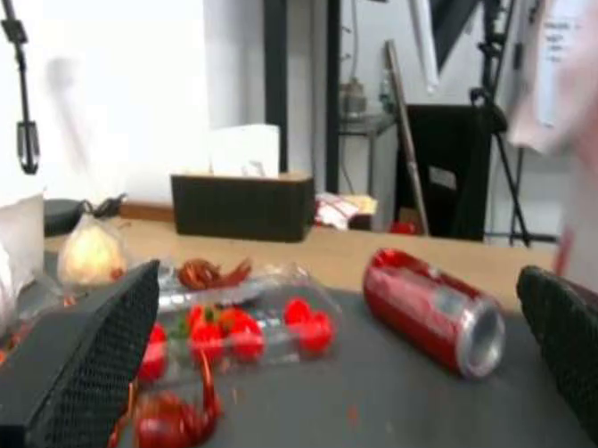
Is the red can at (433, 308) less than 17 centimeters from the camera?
No.
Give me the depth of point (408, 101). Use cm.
266.0
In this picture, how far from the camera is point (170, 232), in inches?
30.1
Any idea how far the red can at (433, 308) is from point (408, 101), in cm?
242.4
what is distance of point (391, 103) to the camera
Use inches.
103.2
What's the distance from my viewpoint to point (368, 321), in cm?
46.4
